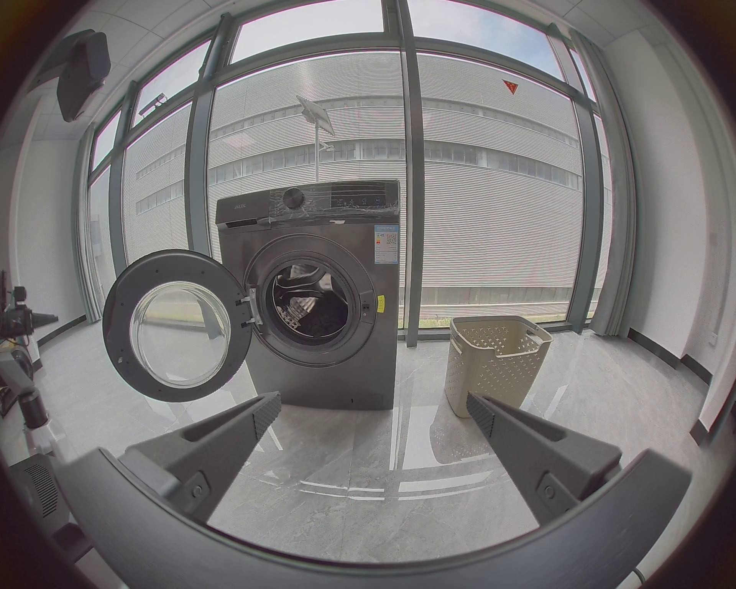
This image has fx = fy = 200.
Q1. The spot at (498, 283) and the spot at (474, 124): which of them is farther from the lens?
A1. the spot at (498, 283)

Q2. Is the spot at (277, 448) more remote from the camera than the spot at (460, 274)? Answer yes or no.
A2. no

Q3. Which is nearest the camera out of the spot at (408, 185) and the spot at (429, 411)?
A3. the spot at (429, 411)

Q4. The spot at (255, 204): less than 40 cm from camera? Answer yes or no.
A4. no

